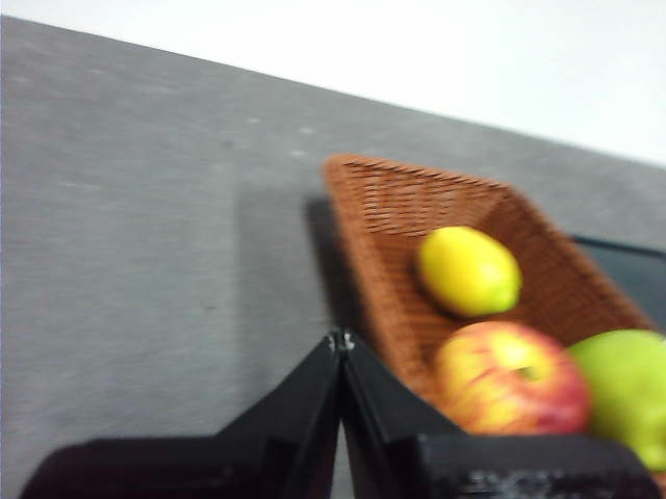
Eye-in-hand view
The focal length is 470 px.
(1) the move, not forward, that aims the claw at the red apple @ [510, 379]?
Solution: 7.5 cm right; 5.5 cm down
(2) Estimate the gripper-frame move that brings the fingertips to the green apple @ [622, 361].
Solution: 14.3 cm right; 6.5 cm down; 9.1 cm forward
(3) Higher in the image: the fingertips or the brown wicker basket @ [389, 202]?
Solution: the brown wicker basket @ [389, 202]
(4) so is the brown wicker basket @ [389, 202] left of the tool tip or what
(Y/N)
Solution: N
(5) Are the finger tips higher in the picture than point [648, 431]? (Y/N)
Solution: Y
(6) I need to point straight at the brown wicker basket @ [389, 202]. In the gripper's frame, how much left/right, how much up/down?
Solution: 4.2 cm right; 3.2 cm down
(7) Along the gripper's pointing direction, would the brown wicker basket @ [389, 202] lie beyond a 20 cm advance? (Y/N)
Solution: Y
